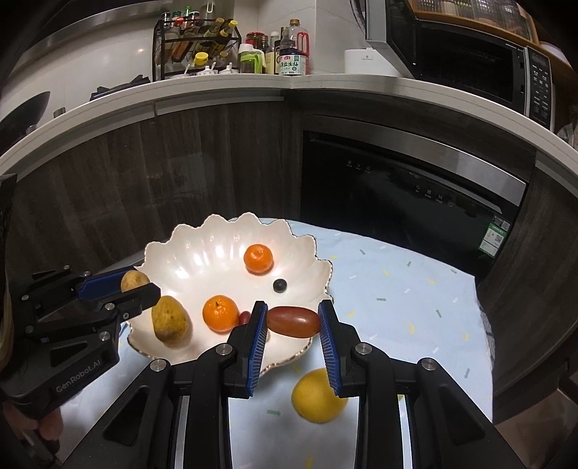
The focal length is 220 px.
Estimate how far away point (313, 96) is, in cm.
49.9
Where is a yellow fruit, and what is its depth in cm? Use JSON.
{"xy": [314, 397], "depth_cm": 16.8}
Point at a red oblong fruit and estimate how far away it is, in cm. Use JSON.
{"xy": [294, 321], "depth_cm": 10.7}
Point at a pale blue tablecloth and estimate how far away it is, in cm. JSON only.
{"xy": [397, 289], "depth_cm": 33.0}
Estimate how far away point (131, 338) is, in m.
0.18
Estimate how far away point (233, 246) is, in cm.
37.0
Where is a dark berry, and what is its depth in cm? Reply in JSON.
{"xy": [279, 285], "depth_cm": 31.7}
